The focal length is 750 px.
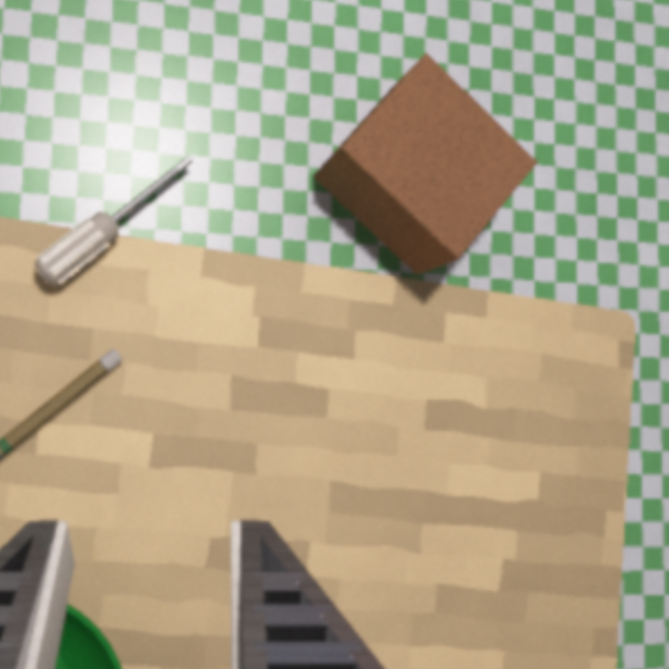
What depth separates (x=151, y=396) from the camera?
1.313ft

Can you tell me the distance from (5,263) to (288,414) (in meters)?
0.17

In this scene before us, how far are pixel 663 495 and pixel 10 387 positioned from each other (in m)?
0.40

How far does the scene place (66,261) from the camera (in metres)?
0.37

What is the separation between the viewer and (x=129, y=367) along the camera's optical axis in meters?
0.40

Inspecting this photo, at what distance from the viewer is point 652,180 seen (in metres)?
0.52

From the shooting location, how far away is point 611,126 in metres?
0.51

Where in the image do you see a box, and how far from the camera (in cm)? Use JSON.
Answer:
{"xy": [425, 169], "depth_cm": 40.7}

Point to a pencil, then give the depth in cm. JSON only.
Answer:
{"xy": [43, 414], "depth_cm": 37.4}

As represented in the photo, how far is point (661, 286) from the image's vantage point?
20.17 inches

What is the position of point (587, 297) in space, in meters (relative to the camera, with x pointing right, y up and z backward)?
(0.154, 0.023, -0.494)

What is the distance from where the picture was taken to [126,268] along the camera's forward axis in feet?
1.32

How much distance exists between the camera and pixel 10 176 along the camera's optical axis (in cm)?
38.6

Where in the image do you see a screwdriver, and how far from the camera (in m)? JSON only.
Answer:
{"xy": [93, 234], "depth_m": 0.380}

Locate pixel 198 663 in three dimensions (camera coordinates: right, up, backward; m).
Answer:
(-0.074, -0.176, -0.397)
